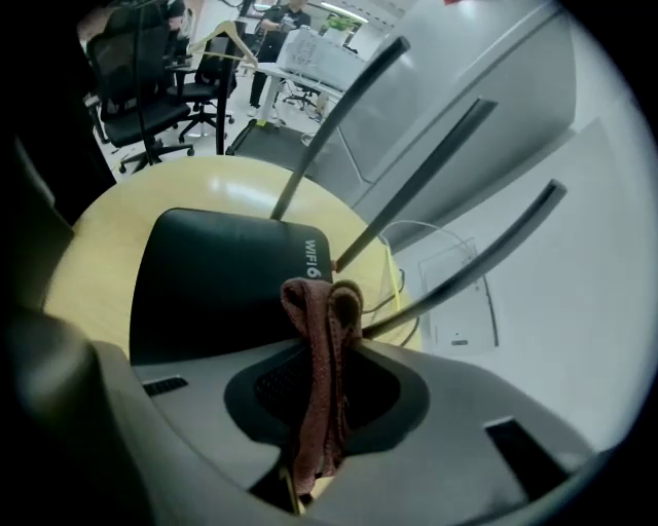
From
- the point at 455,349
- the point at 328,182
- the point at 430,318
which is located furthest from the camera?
the point at 328,182

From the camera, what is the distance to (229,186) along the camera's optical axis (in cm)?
19.1

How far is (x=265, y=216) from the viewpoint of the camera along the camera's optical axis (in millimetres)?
202

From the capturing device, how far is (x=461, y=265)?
383mm

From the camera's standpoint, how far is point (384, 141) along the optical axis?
1.118 ft

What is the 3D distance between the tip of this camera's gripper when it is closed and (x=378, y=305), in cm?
14.0

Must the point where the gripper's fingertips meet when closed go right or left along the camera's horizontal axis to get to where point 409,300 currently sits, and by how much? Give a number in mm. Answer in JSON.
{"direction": "right", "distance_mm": 152}

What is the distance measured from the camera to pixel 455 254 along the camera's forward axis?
0.406 m

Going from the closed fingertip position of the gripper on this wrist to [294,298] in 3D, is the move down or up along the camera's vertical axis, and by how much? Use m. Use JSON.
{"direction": "up", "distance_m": 0.028}

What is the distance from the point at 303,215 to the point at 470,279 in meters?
0.219

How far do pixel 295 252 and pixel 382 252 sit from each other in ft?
0.603

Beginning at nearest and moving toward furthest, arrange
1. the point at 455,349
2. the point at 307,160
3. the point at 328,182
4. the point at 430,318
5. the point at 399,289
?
the point at 307,160, the point at 399,289, the point at 455,349, the point at 430,318, the point at 328,182

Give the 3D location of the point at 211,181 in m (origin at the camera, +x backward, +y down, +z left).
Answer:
(-0.179, -0.116, 0.175)

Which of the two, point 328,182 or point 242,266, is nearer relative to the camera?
point 242,266

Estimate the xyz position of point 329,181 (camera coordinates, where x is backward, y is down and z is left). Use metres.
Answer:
(-0.605, -0.331, 0.005)

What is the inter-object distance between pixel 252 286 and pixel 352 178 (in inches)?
18.55

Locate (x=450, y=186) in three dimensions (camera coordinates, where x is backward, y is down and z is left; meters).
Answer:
(-0.471, -0.284, -0.460)

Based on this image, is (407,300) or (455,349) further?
(455,349)

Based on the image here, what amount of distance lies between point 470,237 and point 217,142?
1.259 metres

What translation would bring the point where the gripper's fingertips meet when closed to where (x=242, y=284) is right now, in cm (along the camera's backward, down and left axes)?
(-1.7, -3.2, 7.0)

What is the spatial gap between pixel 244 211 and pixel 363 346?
21.0 centimetres

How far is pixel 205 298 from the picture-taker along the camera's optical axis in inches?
4.34

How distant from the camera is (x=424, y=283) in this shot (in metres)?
0.493

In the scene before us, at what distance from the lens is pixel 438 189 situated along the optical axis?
490 millimetres

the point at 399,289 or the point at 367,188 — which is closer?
the point at 399,289

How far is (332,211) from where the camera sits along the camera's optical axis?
263 millimetres

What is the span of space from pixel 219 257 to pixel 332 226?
17.3 cm
